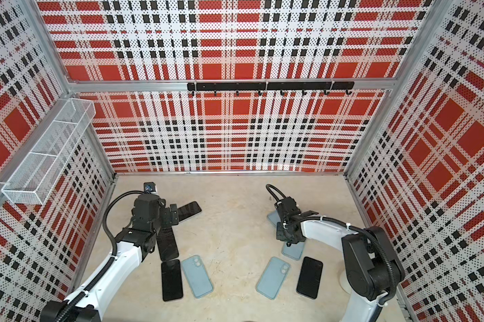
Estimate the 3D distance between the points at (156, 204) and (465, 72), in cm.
90.7
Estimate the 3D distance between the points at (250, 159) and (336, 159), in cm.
41.3
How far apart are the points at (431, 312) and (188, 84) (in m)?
1.10
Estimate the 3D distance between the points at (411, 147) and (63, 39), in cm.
121.9
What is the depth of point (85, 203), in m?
1.06
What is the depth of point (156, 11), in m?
0.75
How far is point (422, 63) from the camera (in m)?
0.82
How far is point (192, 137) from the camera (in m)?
1.13
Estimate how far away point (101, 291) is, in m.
0.46
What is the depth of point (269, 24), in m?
0.78
